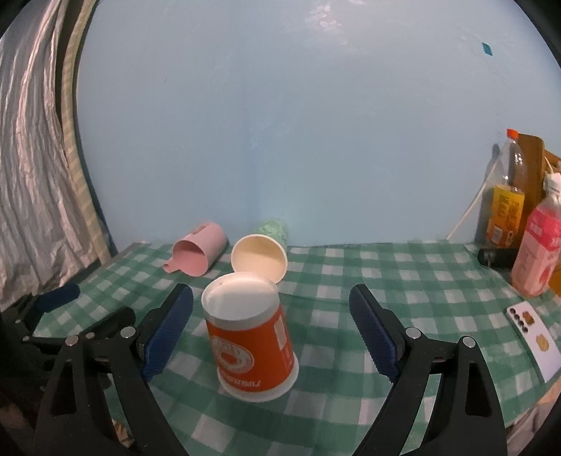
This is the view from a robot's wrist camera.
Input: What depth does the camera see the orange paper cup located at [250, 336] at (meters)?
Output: Roughly 0.14 meters.
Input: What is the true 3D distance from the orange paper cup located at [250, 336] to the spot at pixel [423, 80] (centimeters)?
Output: About 46 centimeters.
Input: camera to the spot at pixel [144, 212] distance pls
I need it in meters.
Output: Roughly 0.48 meters from the viewpoint.
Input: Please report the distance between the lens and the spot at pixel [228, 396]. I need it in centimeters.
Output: 16 centimeters or so.
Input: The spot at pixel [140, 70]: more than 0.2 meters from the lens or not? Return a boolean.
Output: True
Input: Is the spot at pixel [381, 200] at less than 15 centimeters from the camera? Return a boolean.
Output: False
